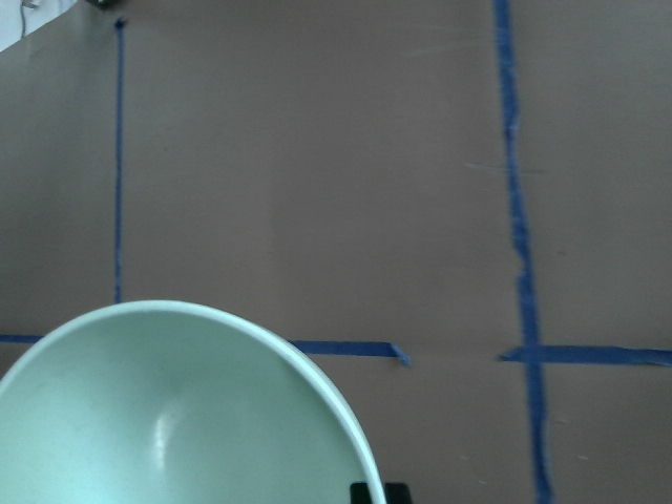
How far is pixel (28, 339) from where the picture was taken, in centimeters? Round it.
66 cm
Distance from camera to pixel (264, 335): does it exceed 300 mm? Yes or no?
No
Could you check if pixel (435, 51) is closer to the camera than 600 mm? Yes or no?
Yes
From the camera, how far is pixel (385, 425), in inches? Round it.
14 in
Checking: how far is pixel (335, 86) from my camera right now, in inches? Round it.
16 in
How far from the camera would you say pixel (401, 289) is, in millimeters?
348 mm
